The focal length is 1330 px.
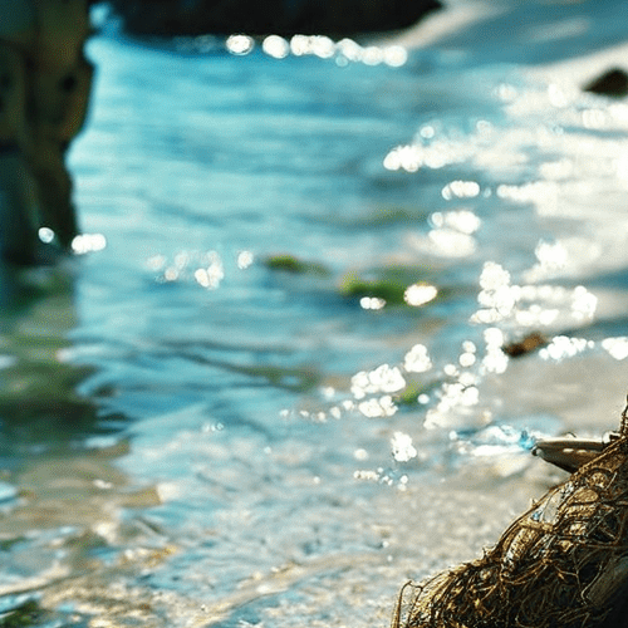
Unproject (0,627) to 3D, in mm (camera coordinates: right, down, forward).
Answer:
(-500, 500, 2144)

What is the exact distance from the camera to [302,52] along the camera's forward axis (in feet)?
48.0

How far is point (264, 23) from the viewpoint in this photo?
53.4ft

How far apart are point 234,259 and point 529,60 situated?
7219 mm

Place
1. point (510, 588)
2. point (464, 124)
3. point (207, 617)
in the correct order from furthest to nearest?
point (464, 124), point (207, 617), point (510, 588)

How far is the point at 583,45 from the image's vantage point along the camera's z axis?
38.5 ft

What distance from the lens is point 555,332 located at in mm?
3562

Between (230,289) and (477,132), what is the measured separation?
357 centimetres

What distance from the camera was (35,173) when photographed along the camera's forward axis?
5058mm

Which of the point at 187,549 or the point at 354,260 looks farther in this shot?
the point at 354,260

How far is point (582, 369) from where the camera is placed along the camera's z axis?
3186 mm

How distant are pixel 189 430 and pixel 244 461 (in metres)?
0.32

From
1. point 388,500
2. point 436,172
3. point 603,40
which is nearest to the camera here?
point 388,500

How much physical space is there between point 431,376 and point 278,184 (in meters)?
3.46

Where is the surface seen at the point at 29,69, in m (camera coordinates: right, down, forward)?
(-1.04, -0.89, 4.84)

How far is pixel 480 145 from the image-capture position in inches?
287

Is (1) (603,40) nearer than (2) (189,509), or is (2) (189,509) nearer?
(2) (189,509)

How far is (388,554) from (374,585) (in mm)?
145

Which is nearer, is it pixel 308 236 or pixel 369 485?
pixel 369 485

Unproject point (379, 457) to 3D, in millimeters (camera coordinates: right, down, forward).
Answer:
(137, 298, 2773)

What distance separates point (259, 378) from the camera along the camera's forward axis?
3533 millimetres

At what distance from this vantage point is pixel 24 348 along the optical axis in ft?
13.1

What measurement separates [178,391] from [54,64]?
1.81 m
